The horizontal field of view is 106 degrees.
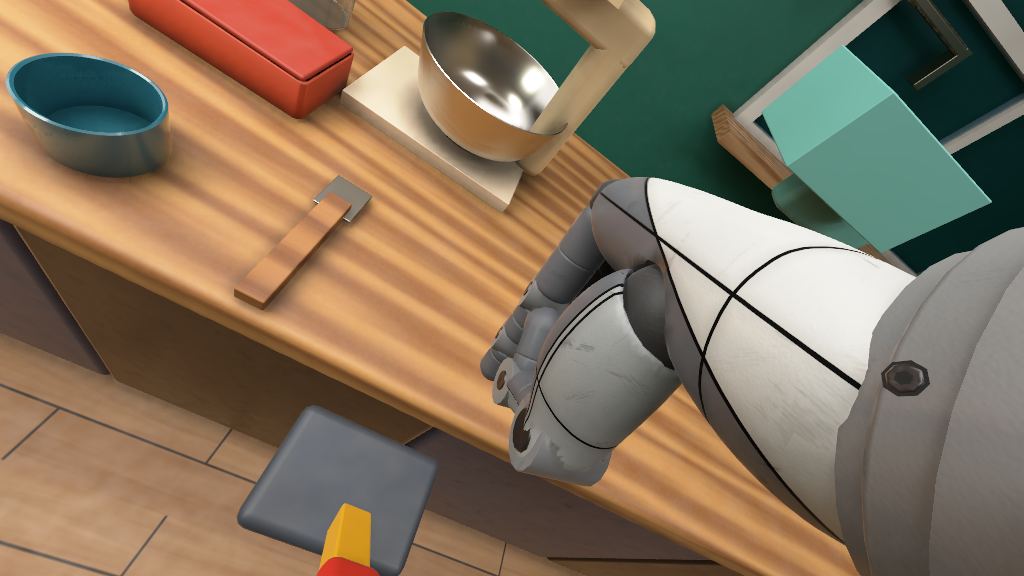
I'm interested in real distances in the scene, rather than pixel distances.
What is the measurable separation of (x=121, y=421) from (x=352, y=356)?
3.202 ft

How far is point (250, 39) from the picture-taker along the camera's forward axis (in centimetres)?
46.7

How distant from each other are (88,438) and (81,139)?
965 millimetres

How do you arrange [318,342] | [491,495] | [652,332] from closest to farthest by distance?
[652,332] → [318,342] → [491,495]

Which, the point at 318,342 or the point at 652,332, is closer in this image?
the point at 652,332

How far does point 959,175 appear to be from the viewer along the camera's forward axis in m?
0.478

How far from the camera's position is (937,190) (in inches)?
19.51

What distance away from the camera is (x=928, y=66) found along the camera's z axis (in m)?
1.677

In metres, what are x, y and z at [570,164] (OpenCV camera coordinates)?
(0.133, -0.281, 0.880)

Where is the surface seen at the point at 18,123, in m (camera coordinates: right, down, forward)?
(-0.457, -0.152, 0.358)

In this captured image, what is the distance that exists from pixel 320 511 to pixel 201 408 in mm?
893

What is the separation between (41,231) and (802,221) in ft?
3.199

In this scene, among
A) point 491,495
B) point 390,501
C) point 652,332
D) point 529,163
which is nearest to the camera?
point 652,332

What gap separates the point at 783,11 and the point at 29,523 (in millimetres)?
2949

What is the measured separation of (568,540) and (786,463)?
1.172m

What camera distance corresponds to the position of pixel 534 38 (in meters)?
2.034

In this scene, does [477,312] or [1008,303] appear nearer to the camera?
[1008,303]

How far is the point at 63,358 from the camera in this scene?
0.925 metres

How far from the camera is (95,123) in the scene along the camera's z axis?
388mm

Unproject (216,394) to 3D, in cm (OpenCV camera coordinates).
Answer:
(-63.8, 23.0, 83.5)

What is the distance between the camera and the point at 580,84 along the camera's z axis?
1.938 ft

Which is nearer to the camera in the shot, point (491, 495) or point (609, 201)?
point (609, 201)

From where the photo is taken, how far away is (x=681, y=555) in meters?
0.869
